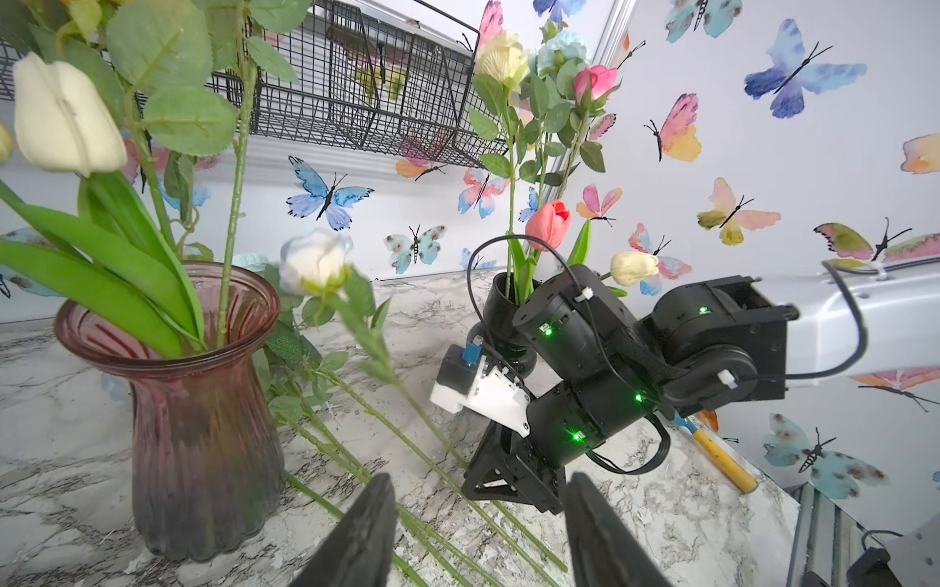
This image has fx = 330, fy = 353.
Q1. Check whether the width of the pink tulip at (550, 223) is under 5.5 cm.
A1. yes

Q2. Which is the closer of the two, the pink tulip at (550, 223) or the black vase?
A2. the pink tulip

